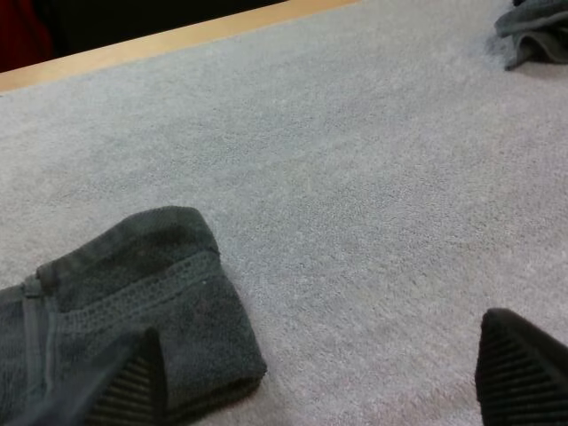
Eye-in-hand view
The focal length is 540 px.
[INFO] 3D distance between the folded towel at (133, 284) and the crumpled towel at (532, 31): 43.4 cm
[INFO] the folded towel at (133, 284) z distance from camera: 36.2 cm
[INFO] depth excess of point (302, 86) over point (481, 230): 15.4 cm
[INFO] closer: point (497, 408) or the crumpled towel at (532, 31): point (497, 408)
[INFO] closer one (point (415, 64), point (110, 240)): point (110, 240)
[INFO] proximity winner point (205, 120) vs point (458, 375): point (458, 375)
